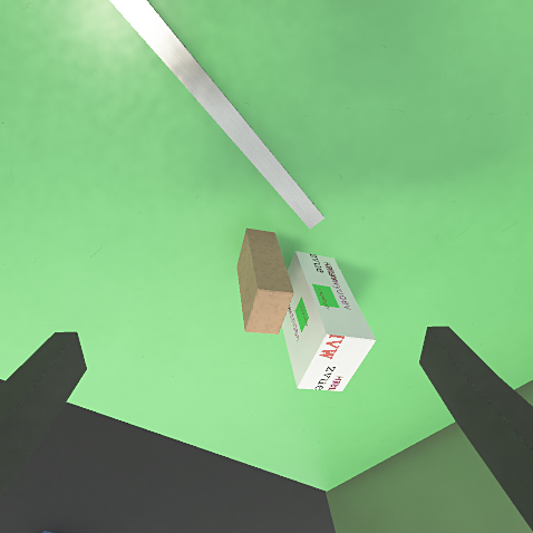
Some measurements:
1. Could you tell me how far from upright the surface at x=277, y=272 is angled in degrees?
0°
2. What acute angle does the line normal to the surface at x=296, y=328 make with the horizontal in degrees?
0°
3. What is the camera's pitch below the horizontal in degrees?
53°
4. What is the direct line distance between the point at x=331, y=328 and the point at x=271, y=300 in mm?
41mm
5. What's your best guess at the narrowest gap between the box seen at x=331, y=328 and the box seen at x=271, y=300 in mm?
20mm
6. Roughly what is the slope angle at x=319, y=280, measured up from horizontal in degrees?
90°
